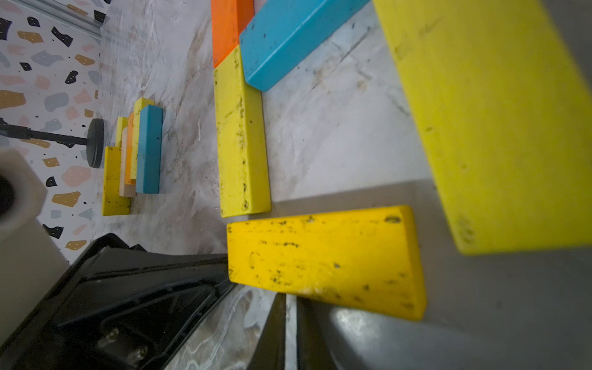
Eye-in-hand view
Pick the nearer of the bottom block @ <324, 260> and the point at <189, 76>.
Going with the bottom block @ <324, 260>.
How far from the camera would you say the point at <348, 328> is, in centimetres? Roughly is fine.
8 cm.
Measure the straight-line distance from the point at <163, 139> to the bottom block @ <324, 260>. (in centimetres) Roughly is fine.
Somewhere around 23 cm.
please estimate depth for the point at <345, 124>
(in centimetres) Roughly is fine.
9 cm.
